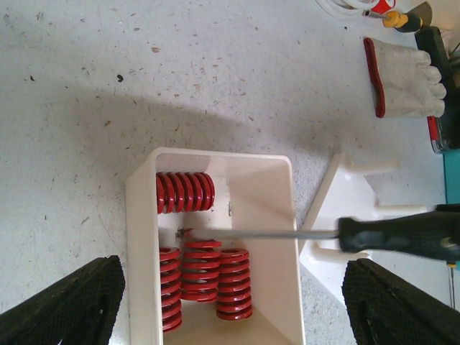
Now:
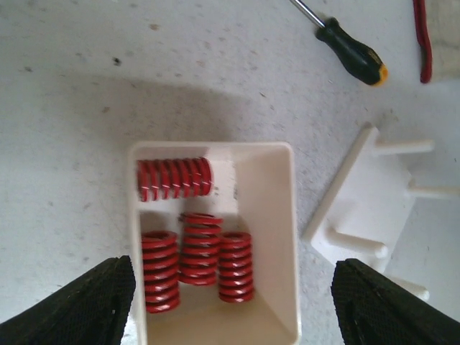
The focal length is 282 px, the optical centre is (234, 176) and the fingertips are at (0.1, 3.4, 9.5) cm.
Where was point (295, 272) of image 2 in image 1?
[298, 283]
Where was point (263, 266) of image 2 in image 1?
[261, 281]
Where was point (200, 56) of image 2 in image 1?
[196, 79]
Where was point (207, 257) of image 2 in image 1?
[207, 273]
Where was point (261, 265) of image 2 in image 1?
[258, 281]
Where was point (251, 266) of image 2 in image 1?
[249, 281]
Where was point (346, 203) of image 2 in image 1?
[327, 220]
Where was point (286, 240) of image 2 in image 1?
[286, 251]
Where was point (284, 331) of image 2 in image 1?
[288, 343]
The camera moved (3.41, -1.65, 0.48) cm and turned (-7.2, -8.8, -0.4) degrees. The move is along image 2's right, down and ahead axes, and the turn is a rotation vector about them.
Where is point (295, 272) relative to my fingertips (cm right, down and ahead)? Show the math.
In image 1: (298, 283)
Lens distortion: small
Corrected for the turn = (298, 283) rotated by (7.2, 8.8, 0.4) degrees = (341, 249)
Shift in x = 341 - 295 = 46 px
Pixels from centre = 341 - 234 = 107 px
Depth = (focal length * move right - pixels from centre * move ahead) / shift = (282 * 3.41 - 107 * 0.48) / 46 = (961.62 - 51.36) / 46 = 910.26 / 46 = 19.8 cm
Right of the camera: about 4.3 cm
Down from the camera: about 6.9 cm
Offset = (right, down, depth) - fingertips = (4.3, 6.9, 19.8) - (0.1, 3.4, 9.5) = (4.2, 3.5, 10.3) cm
Would the fingertips close on that exact spot? no
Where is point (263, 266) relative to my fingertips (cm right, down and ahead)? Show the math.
In image 1: (261, 281)
Lens distortion: small
Corrected for the turn = (261, 281) rotated by (7.2, 8.8, 0.4) degrees = (303, 245)
Shift in x = 303 - 263 = 40 px
Pixels from centre = 303 - 234 = 69 px
Depth = (focal length * move right - pixels from centre * move ahead) / shift = (282 * 3.41 - 69 * 0.48) / 40 = (961.62 - 33.12) / 40 = 928.5 / 40 = 23.2 cm
Right of the camera = (x - centre x) * depth / focal length = (263 - 234) * 23.2 / 282 = 2.4 cm
Down from the camera = (y - centre y) * depth / focal length = (266 - 176) * 23.2 / 282 = 7.4 cm
Offset = (right, down, depth) - fingertips = (2.4, 7.4, 23.2) - (0.1, 3.4, 9.5) = (2.3, 4.0, 13.7) cm
Would the fingertips close on that exact spot? no
